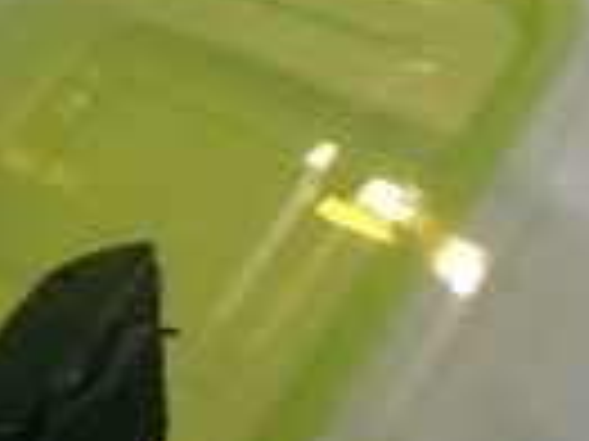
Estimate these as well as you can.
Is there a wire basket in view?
No
The container at (141, 146) is how far from the point at (141, 38)? Tell me briefly.
I get 1.3 in.
